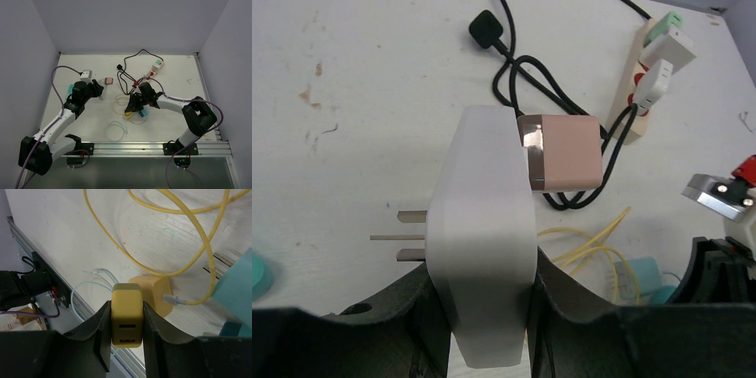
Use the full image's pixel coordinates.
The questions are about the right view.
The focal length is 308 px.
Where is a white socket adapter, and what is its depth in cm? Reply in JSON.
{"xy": [484, 205], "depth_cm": 8.6}
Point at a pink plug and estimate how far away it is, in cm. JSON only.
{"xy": [567, 151], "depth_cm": 16.0}
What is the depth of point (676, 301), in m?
0.278
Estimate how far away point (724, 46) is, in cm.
64.1
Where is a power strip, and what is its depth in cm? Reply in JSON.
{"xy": [630, 69], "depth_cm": 46.3}
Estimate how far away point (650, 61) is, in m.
0.450
